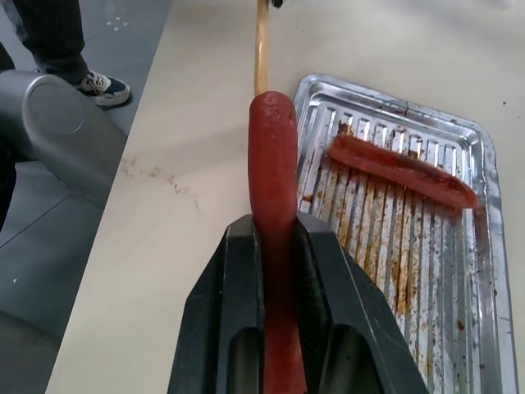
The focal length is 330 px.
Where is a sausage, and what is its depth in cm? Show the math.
Pixel: (399, 168)
Edges: (332, 142), (477, 200)
Apparent size = √((477 - 332)² + (200 - 142)²) = 156 px
True size ≈ 9.8 cm
Depth = focal length × true size / apparent size = 330 × 9.8 / 156 = 20.7 cm
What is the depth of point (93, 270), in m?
0.166
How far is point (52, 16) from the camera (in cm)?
78.3
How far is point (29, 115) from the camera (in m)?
0.309
